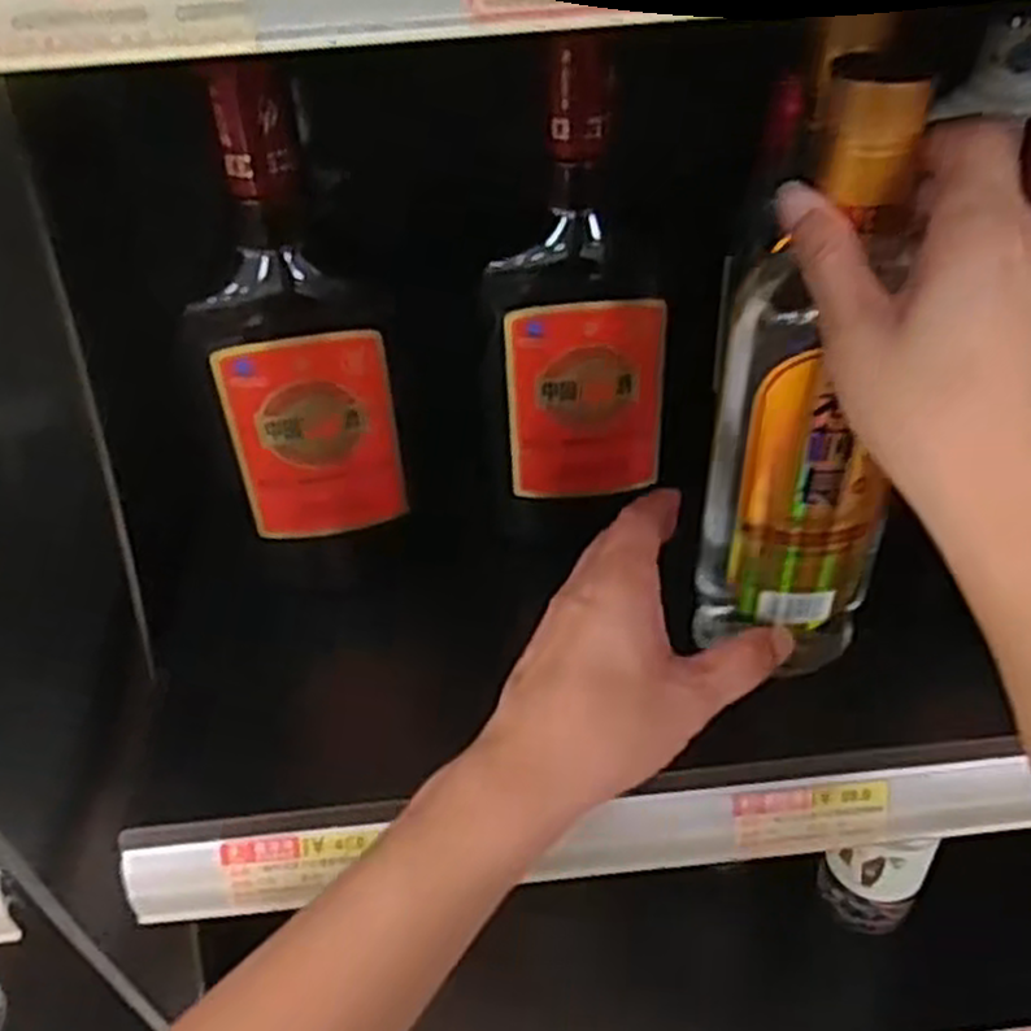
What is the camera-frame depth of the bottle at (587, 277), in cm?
46.8
